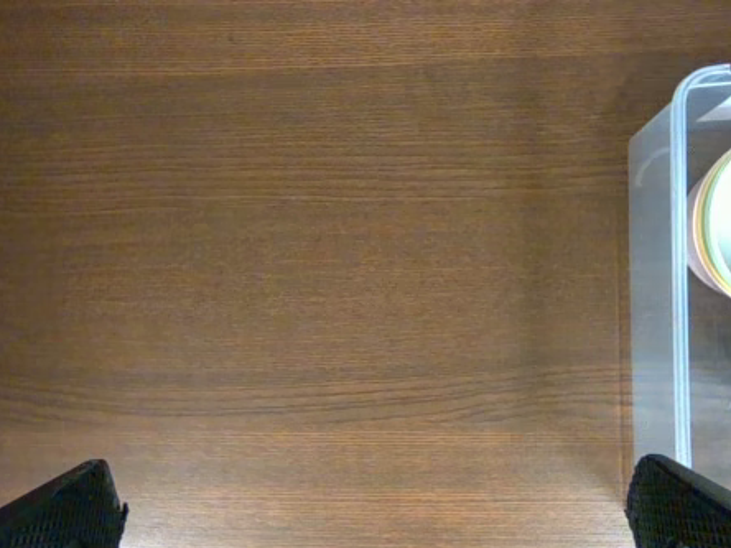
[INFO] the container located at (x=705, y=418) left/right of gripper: Right
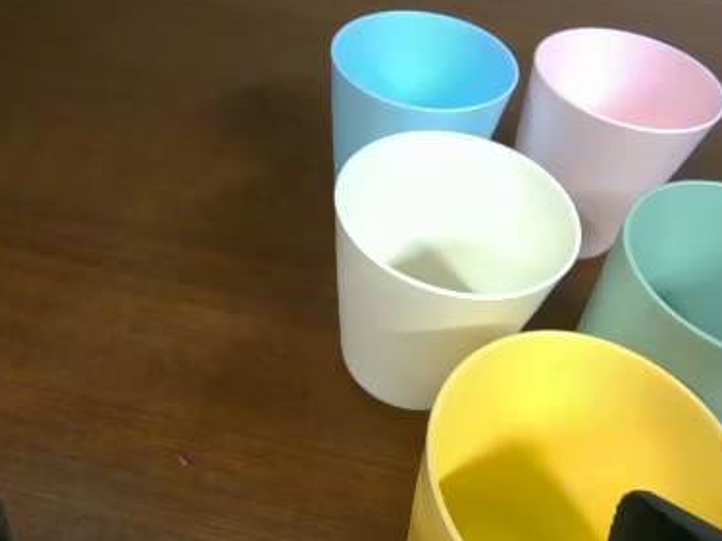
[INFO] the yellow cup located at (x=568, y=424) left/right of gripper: Right
